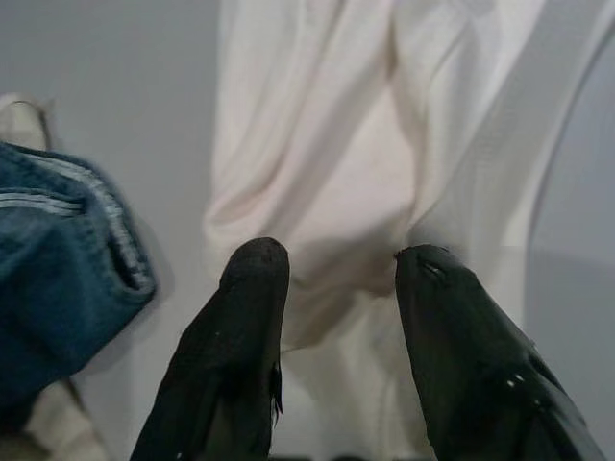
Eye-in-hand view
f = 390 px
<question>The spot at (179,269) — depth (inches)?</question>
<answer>Somewhere near 7.3 inches.</answer>
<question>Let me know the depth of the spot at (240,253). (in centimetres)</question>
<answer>About 9.0 centimetres from the camera.</answer>
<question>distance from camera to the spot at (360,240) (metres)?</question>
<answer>Estimated at 0.110 metres.</answer>
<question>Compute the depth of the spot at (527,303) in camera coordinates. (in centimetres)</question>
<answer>Somewhere near 10.2 centimetres.</answer>
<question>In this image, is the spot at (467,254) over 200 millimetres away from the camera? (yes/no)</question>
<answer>No.</answer>
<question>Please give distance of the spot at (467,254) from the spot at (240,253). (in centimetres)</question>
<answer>Straight line: 6.1 centimetres.</answer>
